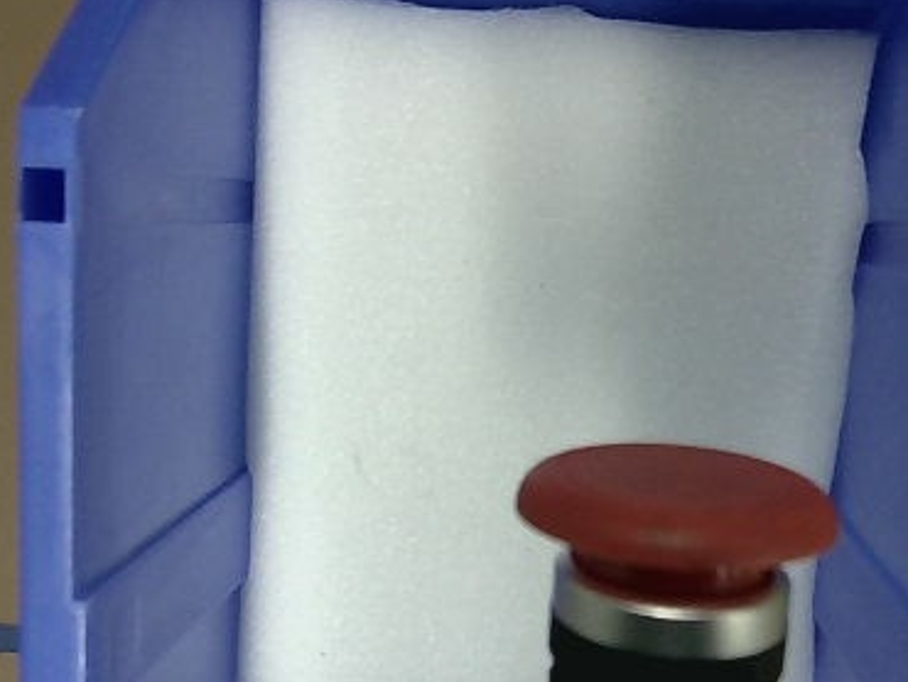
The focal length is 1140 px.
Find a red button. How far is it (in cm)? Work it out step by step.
Location: (661, 518)
Edge pixels: (517, 510), (838, 529)
Size in the image = sqrt((838 - 517)^2 + (529 - 510)^2) = 322 px
True size ≈ 3.9 cm
Depth = focal length * true size / size in the image = 1140 * 3.9 / 322 = 13.8 cm
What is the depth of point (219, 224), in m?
0.296
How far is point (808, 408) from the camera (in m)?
0.327
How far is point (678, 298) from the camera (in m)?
0.323
